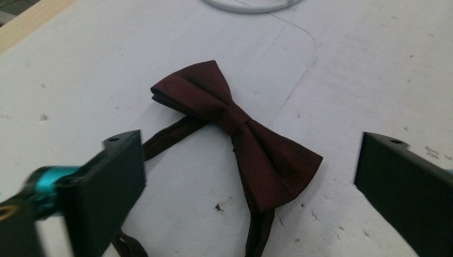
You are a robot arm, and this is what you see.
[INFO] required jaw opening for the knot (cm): 1.8
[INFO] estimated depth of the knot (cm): 15.0
